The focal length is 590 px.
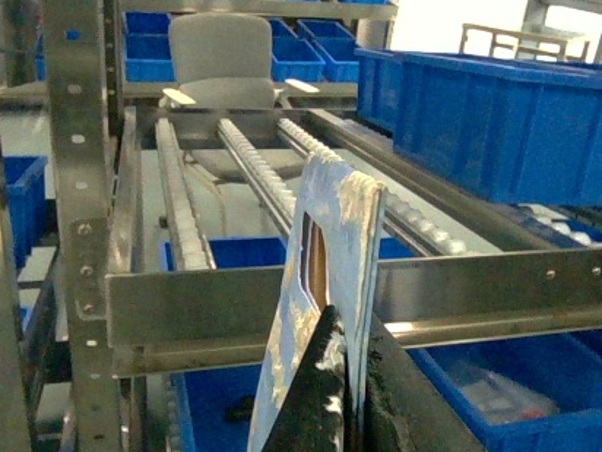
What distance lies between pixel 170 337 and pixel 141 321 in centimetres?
3.3

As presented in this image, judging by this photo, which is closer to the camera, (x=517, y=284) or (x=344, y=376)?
(x=344, y=376)

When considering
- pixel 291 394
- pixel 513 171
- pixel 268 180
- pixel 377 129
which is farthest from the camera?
pixel 377 129

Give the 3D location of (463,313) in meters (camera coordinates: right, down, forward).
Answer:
(0.177, 0.095, 0.649)

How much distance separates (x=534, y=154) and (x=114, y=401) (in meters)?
0.629

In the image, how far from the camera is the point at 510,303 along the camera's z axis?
25.91 inches

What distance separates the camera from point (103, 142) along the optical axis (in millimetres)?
591

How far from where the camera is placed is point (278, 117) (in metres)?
1.459

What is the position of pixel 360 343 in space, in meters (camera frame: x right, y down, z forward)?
(0.008, 0.017, 0.085)

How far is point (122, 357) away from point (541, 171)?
0.577 m

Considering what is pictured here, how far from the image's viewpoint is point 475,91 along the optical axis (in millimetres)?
816

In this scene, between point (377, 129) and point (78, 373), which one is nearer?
point (78, 373)

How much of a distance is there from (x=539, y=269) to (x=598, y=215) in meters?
0.333

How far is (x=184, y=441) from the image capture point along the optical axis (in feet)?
3.048

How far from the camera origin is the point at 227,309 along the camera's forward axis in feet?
1.846

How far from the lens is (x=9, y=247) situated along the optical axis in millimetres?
613

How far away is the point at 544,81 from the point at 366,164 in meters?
0.463

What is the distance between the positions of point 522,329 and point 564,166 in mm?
261

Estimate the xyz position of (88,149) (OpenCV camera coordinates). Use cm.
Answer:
(-21.7, -7.8, 59.6)

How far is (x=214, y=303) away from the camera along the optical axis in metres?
0.556

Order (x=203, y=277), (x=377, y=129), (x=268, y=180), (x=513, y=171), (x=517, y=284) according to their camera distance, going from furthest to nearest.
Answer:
(x=377, y=129)
(x=268, y=180)
(x=513, y=171)
(x=517, y=284)
(x=203, y=277)

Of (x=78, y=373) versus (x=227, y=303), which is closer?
(x=227, y=303)

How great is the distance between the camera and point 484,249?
784mm
